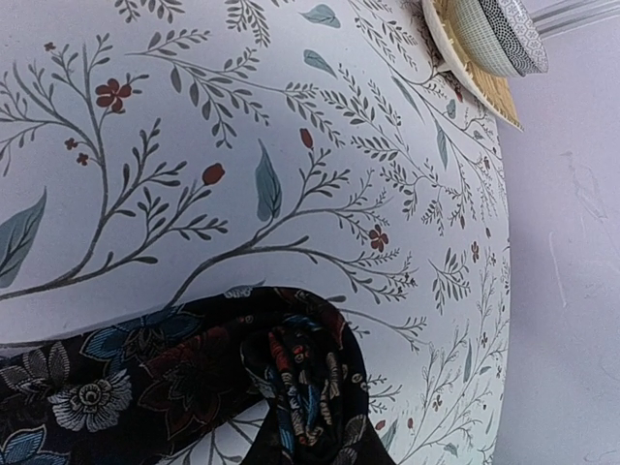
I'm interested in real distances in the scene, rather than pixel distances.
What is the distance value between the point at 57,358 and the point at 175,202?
0.211 feet

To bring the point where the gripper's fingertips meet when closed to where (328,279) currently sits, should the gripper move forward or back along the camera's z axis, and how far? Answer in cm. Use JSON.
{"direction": "forward", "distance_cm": 5.2}

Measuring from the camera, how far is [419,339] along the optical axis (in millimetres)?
186

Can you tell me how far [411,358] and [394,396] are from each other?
25mm

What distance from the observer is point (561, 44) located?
1.077 feet

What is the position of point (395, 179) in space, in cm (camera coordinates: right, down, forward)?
(4.9, -2.9, 18.7)

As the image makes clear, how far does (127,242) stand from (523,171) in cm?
43.7

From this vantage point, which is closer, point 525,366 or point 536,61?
point 536,61

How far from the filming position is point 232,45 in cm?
12.7

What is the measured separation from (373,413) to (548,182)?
0.357 m

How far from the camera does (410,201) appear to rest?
0.194 metres

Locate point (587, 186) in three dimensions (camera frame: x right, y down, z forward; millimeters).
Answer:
(330, -52, 298)

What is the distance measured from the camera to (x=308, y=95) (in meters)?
0.151

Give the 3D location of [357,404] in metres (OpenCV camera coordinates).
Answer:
(0.012, 0.045, 0.076)

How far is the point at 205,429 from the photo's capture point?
96 millimetres

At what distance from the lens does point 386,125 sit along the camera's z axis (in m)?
0.188

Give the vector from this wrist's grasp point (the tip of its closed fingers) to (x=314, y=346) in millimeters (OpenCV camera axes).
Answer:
(-1, -18, 1)

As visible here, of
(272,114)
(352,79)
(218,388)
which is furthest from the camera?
(352,79)

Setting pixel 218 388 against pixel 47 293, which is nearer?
pixel 47 293

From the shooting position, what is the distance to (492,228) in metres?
0.283

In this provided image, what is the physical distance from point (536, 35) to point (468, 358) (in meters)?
0.301

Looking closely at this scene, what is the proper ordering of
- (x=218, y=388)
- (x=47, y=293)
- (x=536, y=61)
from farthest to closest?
(x=536, y=61) > (x=218, y=388) > (x=47, y=293)

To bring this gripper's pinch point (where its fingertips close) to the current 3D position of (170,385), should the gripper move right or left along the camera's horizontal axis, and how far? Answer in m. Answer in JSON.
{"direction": "left", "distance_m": 0.045}

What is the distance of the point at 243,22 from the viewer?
0.433ft

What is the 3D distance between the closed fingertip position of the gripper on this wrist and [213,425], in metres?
0.040

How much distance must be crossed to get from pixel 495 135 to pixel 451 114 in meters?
0.119
